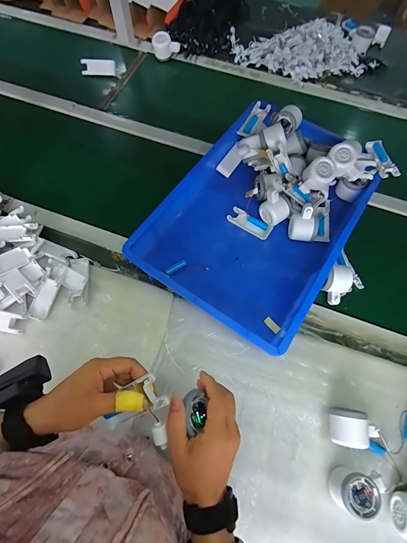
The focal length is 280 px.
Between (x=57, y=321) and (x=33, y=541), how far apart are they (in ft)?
1.345

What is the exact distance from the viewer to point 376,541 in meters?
0.435

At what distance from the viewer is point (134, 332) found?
0.559m

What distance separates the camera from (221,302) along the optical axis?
596mm

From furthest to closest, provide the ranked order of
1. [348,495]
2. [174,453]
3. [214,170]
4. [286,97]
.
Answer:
1. [286,97]
2. [214,170]
3. [348,495]
4. [174,453]

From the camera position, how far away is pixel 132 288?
580 millimetres

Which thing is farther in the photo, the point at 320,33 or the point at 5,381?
the point at 320,33

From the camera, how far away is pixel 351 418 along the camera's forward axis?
463mm

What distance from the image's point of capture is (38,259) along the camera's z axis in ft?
1.962

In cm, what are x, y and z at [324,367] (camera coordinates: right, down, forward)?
(22.9, 18.1, 53.4)

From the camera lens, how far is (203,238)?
2.094 ft

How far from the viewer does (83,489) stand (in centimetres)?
25.6

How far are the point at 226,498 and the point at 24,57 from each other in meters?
1.347

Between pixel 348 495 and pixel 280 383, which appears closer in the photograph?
pixel 348 495

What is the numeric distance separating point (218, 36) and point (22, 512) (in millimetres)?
1208

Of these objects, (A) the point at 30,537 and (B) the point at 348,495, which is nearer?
(A) the point at 30,537

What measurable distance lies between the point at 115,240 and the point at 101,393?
0.417 m

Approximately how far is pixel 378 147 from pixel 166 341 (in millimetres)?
653

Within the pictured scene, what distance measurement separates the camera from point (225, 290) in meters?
0.604

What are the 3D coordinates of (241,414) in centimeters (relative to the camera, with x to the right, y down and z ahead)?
(7.0, 26.4, 51.9)

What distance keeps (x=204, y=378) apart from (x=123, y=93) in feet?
2.819

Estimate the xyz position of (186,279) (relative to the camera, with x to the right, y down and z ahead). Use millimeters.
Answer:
(-38, 17, 608)

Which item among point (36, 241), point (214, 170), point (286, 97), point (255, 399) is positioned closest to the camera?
point (255, 399)
